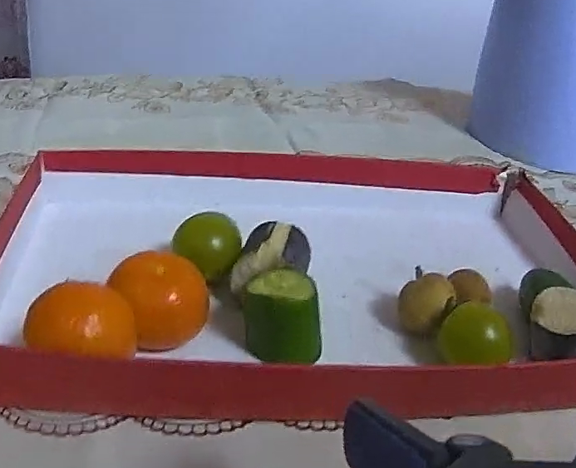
How far is the blue kettle near column 558, row 51 from me, looking through this camera? A rough figure will do. 0.53 meters
What distance is the green lime near column 207, row 244 from the camera at? A rough figure will do. 0.30 meters
Distance, the red tray near column 301, row 386 to point column 45, row 24? A rough figure will do. 1.26 meters
How far away does point column 370, row 131 sit from the point where this was shot? A rough figure will do. 0.58 meters
Less than 0.1 meters from the camera: is that where the red tray near column 301, row 386 is? Write 1 for yes and 0 for no. 0
Guess how far point column 427, row 270 is from the lens. A rough figure will do. 0.35 meters
Which of these two is further from the camera: point column 45, row 24, point column 110, row 383? Point column 45, row 24
